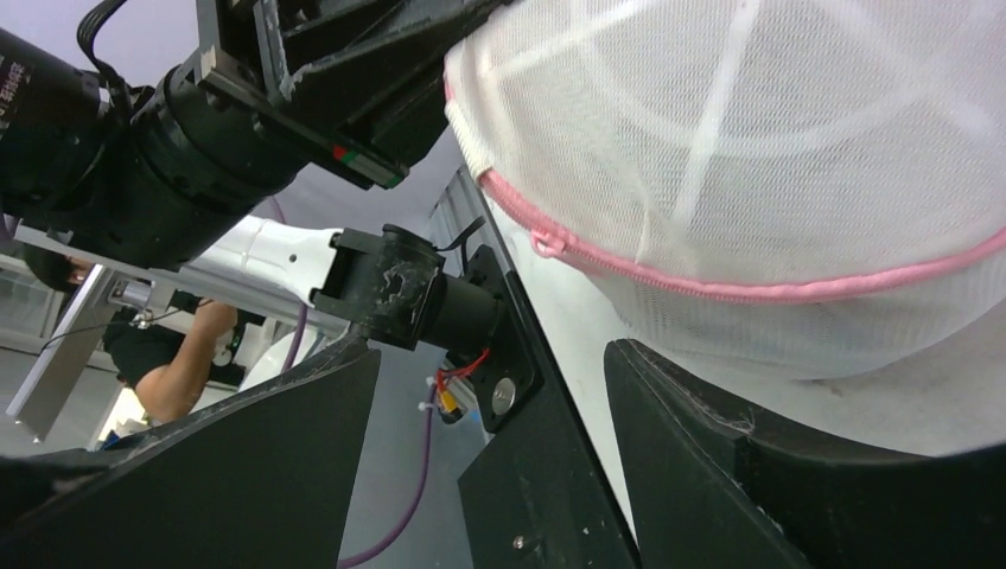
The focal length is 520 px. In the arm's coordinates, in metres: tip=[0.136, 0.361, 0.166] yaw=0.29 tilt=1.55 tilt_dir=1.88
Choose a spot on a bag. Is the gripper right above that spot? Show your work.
Bag: at (759, 142)
Going straight down, the gripper lands at: (786, 457)
Error right in the image ≈ 0.084 m, ignoring height (the point only appears left of the landing spot because of the viewpoint)
Error up in the image ≈ 0.018 m
Image right, in the arm's axes = (cos(yaw), sin(yaw)) = (cos(0.29), sin(0.29)) = (0.958, 0.286)
Image up, in the arm's axes = (-sin(yaw), cos(yaw)) = (-0.286, 0.958)
Move = error right × image right + error up × image up = 0.084 × (0.958, 0.286) + 0.018 × (-0.286, 0.958) = (0.075, 0.041) m
Target = tip + move = (0.136, 0.361) + (0.075, 0.041) = (0.211, 0.402) m
Length of the move = √(0.075² + 0.041²) = 0.085 m
Lined up (within 0.02 m)? 0.085 ≥ 0.02, so no
